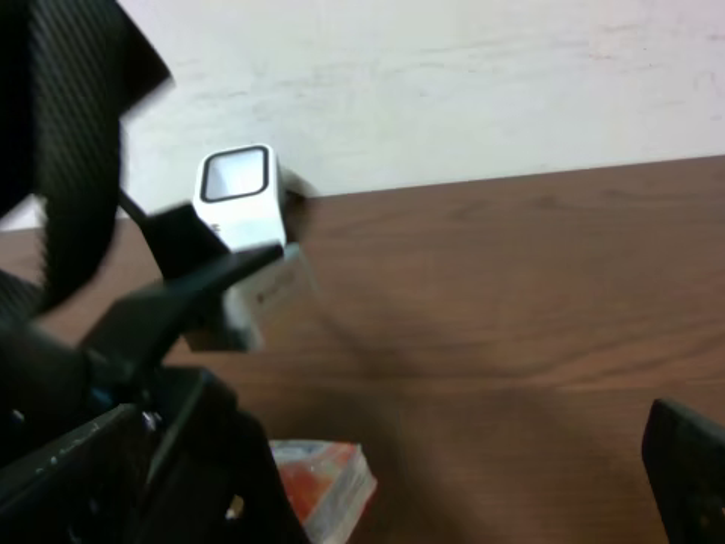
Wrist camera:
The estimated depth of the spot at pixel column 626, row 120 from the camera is 526 mm.
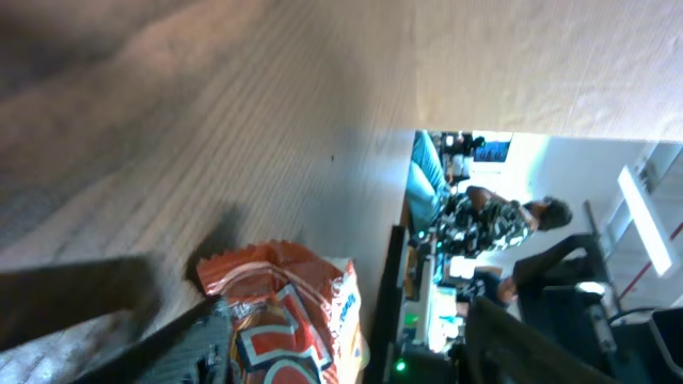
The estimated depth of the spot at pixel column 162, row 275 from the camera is 91 mm.
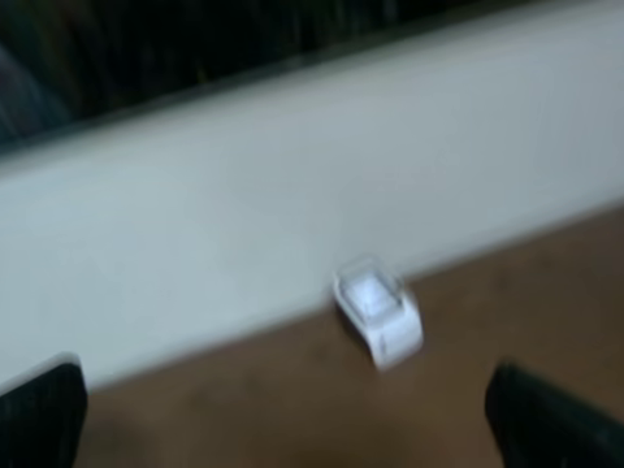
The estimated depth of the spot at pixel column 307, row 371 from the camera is 624 mm.
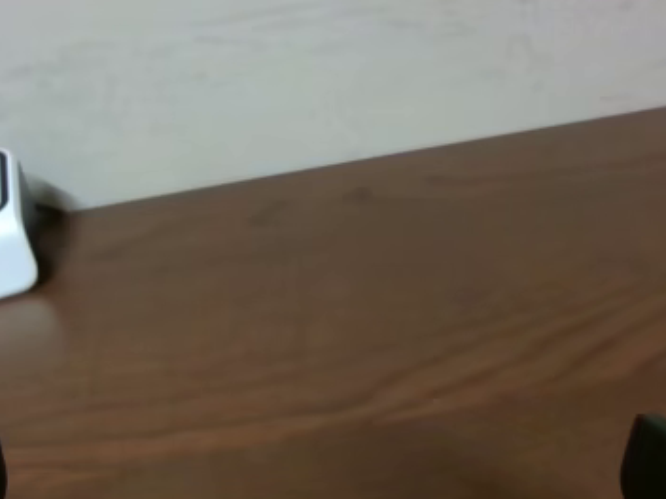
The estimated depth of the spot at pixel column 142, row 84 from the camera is 549 mm.
